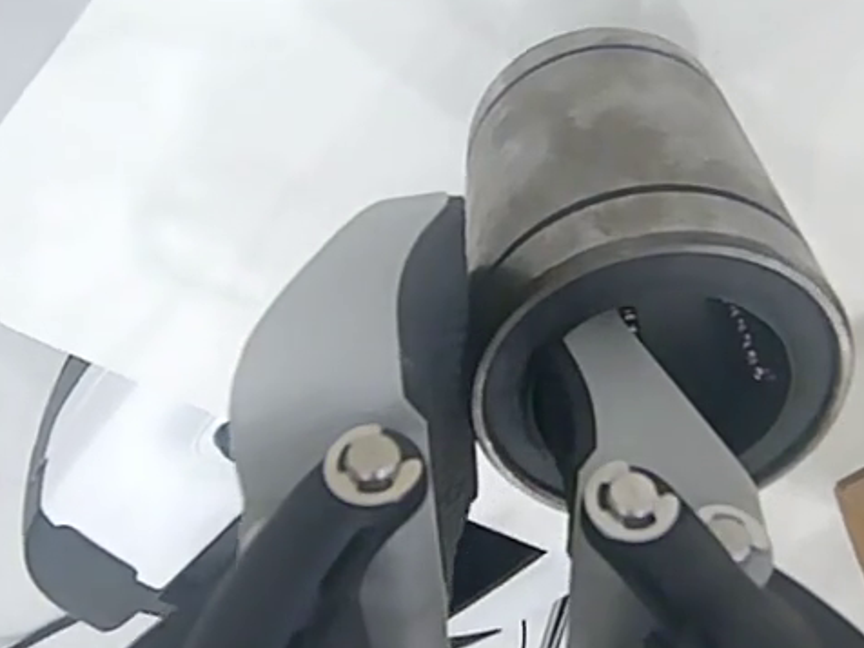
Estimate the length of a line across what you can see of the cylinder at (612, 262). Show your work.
Physical span: about 4.8 cm
Edges: (469, 277), (807, 244)
Span in the image = sqrt((807 - 469)^2 + (277 - 244)^2) = 340 px
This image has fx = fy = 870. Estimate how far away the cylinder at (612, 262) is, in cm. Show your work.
Depth = focal length * physical span / span in the image = 870 * 4.8 / 340 = 12.3 cm
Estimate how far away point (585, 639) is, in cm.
9.5
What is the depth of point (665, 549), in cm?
8.5
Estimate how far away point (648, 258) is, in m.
0.115
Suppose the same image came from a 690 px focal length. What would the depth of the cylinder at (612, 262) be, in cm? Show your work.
Depth = focal length * physical span / span in the image = 690 * 4.8 / 340 = 9.7 cm
